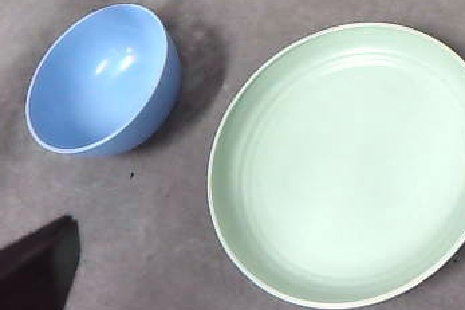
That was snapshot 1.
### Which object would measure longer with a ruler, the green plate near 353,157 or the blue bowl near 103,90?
the green plate

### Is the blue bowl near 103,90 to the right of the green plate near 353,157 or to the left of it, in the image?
left

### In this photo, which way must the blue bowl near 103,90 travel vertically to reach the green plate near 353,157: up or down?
down

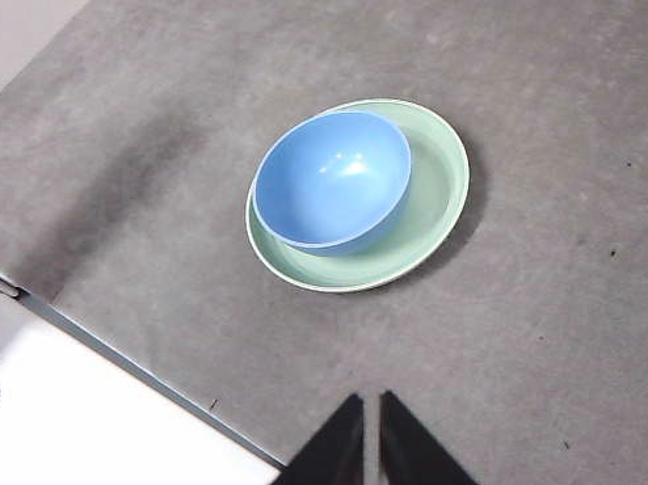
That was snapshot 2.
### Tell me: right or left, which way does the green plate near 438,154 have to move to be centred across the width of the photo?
left

